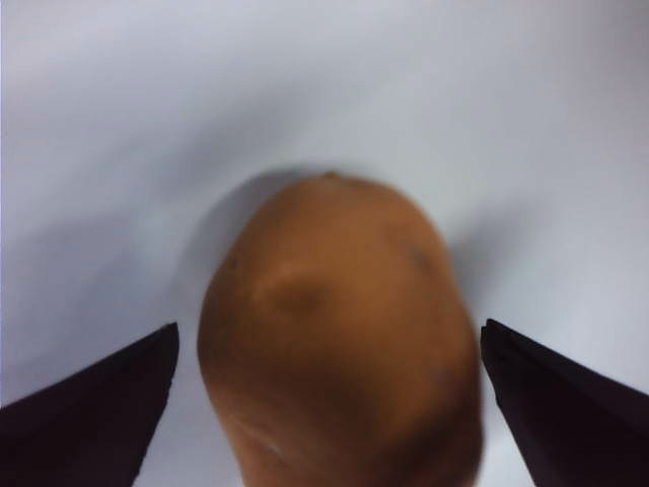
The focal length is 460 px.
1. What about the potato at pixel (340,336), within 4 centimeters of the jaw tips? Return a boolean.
true
